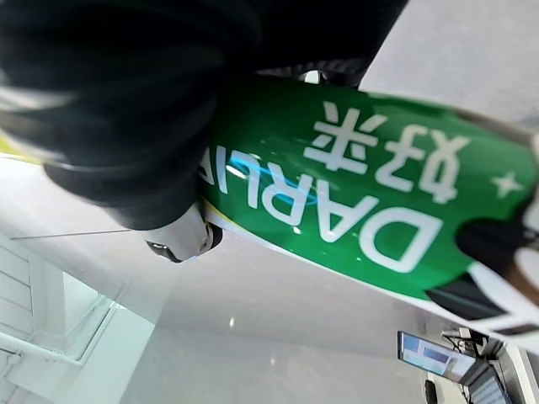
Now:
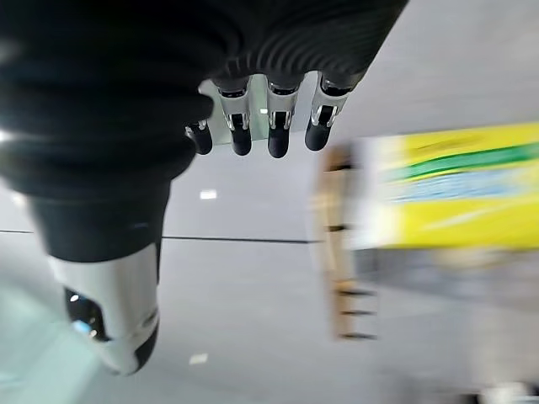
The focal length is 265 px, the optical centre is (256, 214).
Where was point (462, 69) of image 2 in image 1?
[483, 82]
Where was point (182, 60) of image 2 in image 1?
on the gripper
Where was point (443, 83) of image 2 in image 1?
[470, 92]
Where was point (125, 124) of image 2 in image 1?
on the gripper
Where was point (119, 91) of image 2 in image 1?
on the gripper
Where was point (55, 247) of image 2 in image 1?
on the gripper
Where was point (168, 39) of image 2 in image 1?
on the gripper
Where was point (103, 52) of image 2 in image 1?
on the gripper
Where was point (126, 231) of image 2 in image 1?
on the gripper
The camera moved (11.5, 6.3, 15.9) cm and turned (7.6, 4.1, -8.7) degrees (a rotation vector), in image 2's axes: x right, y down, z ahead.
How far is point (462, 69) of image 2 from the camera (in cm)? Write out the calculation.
In image 1: (483, 82)
Lens distortion: small
With the camera's turn undone = (483, 82) rotated by (-7.6, -4.1, 8.7) degrees = (456, 159)
Disparity in y = 159 − 69 = 90 px
Pixels from centre = 159 − 214 = -55 px
Depth = (focal length × move down − pixels from centre × move ahead) ÷ disparity = (265 × 6.3 − (-55) × 15.9) ÷ 90 = (1669.5 − (-874.5)) ÷ 90 = 2544 ÷ 90 = 28.3 cm
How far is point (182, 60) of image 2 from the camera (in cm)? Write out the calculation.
In image 1: it moves with the camera, so can't triangulate
Depth ≈ 5.9 cm
